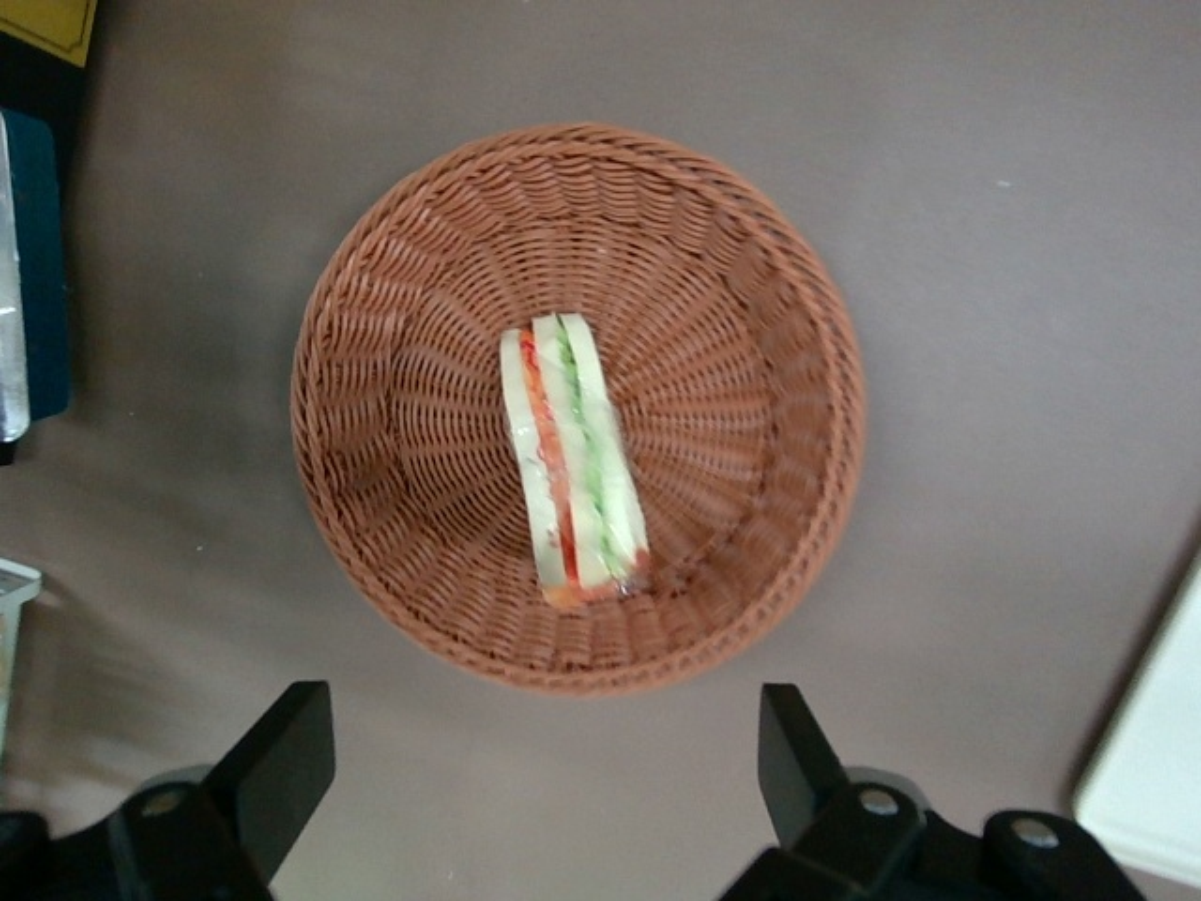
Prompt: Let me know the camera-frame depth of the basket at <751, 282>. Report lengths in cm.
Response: It's roughly 37.0 cm from the lens.

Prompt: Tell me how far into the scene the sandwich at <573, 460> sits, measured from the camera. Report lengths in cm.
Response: Its depth is about 33.5 cm.

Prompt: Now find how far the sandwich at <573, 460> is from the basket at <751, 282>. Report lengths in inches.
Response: I get 5.2 in.

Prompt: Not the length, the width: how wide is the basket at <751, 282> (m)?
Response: Best guess: 0.289 m.

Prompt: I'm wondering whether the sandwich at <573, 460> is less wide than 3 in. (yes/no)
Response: yes

